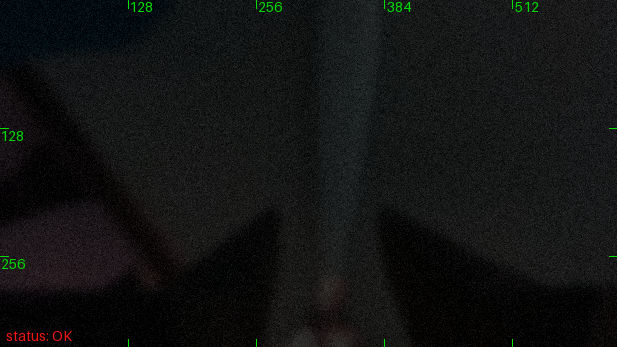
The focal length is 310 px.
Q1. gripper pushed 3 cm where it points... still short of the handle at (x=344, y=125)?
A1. no

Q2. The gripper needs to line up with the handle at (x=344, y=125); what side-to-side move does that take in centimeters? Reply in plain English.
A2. 0.3 cm to the right, roughly.

